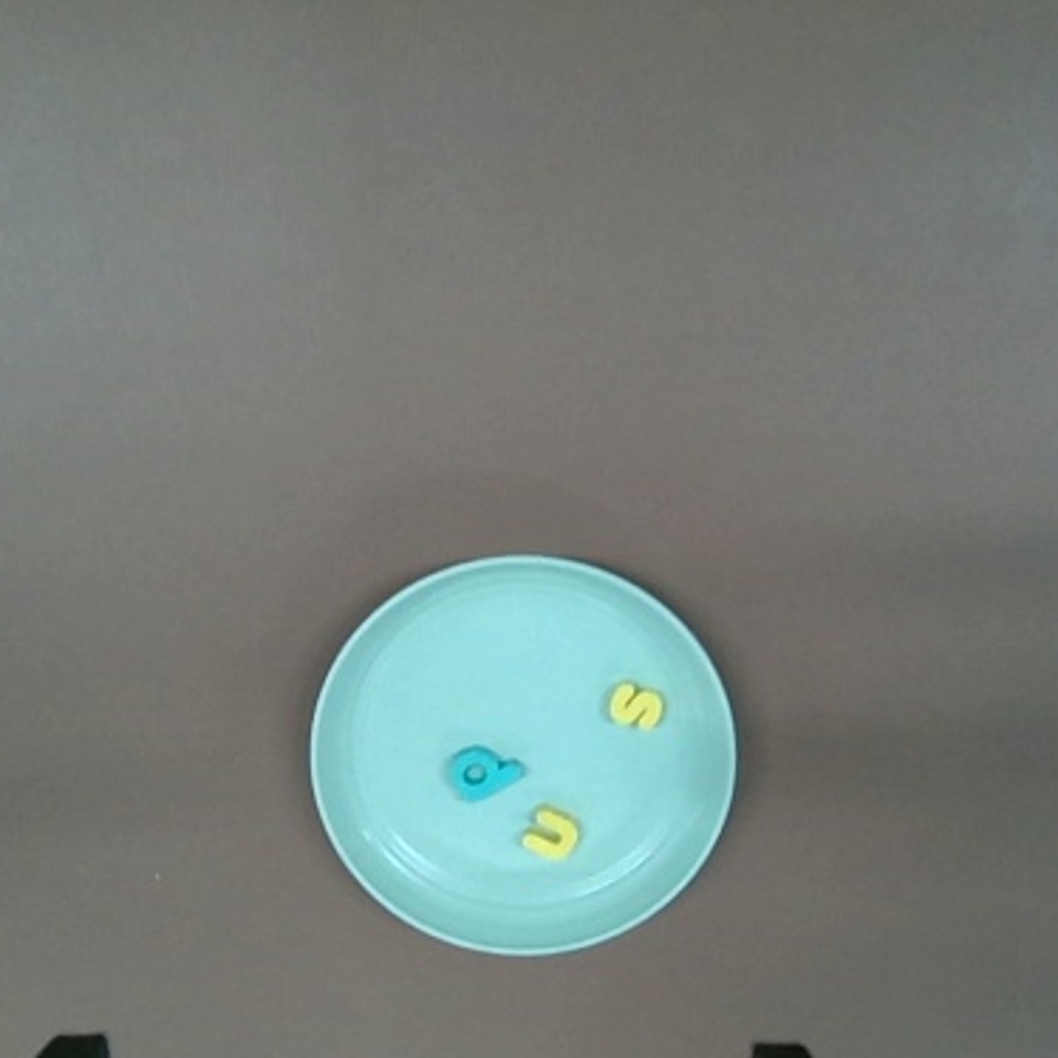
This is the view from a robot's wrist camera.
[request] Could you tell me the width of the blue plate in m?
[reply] Roughly 0.197 m.
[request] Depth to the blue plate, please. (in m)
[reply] Roughly 0.541 m.
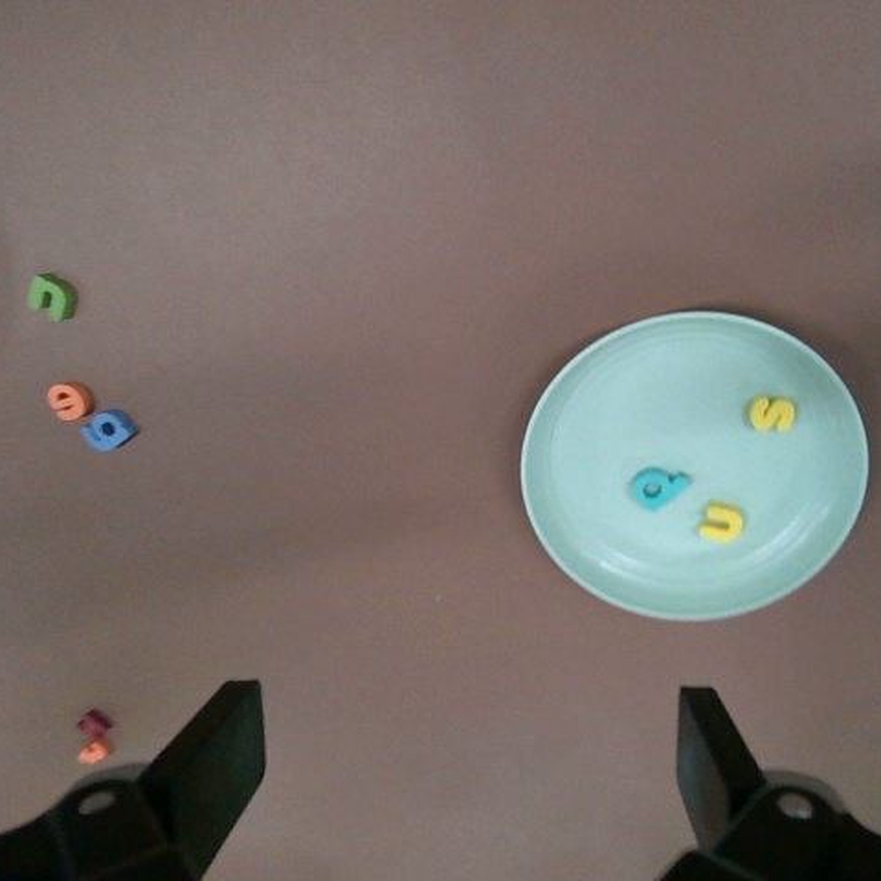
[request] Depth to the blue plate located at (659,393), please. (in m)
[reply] Roughly 0.418 m.
